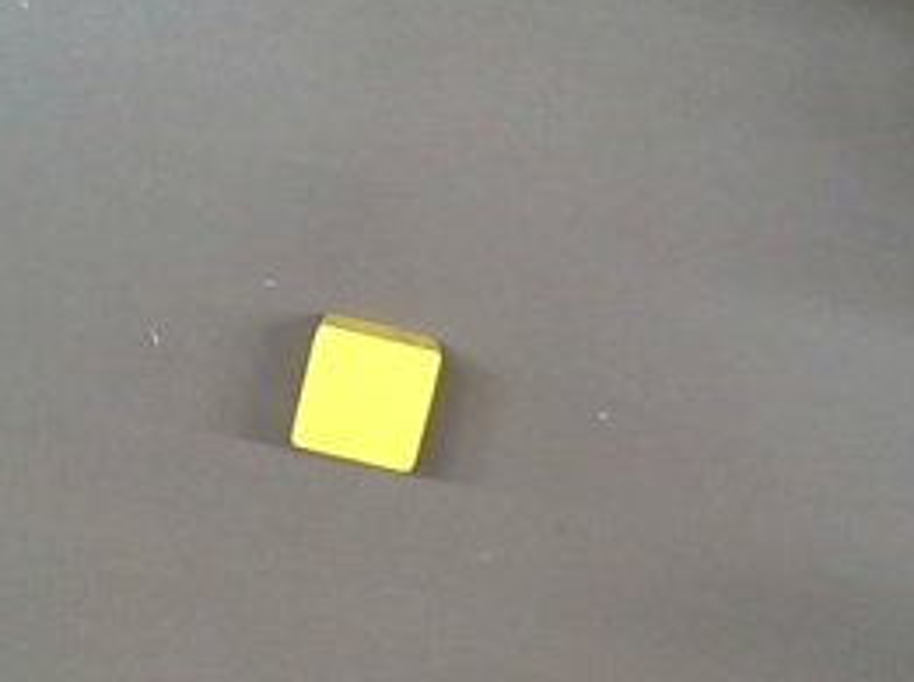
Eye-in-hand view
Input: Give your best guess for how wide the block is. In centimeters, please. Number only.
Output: 5.2
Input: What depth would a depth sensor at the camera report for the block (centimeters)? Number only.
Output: 53.2
